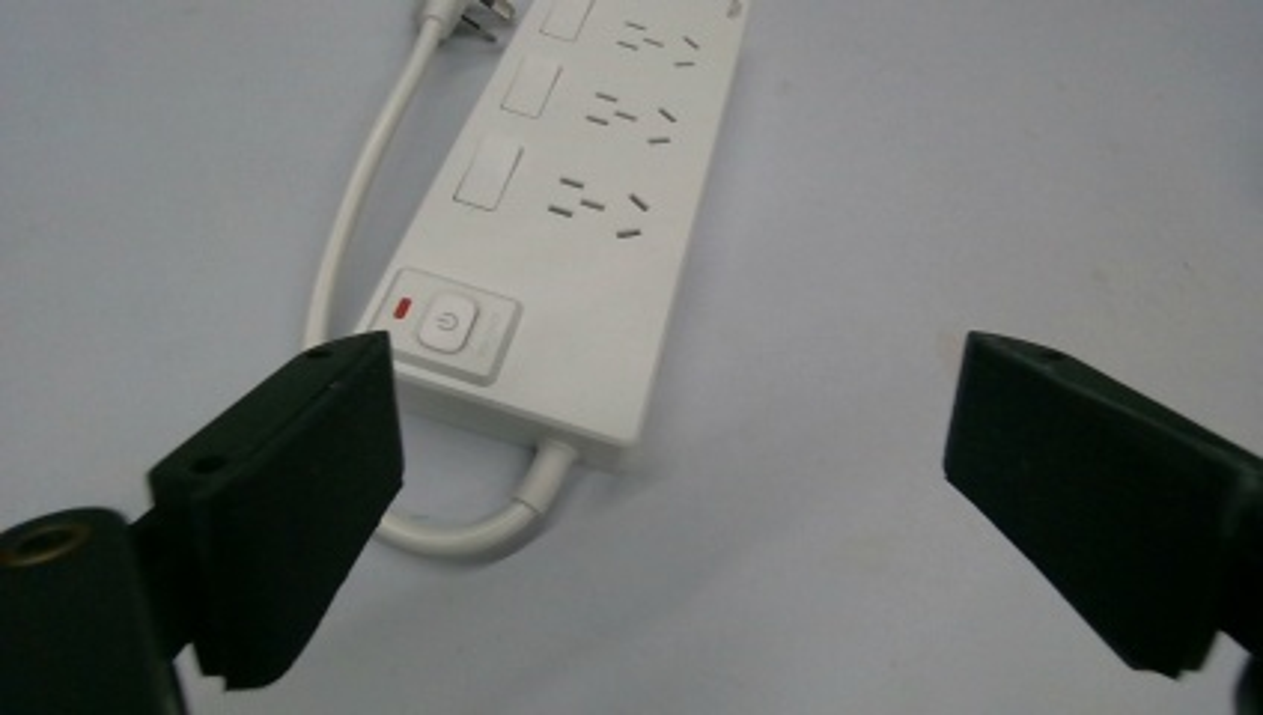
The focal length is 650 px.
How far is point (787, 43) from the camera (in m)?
0.305
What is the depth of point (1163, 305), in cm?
26.9
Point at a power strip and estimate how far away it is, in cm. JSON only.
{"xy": [522, 296], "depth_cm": 19.4}
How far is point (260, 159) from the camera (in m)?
0.230
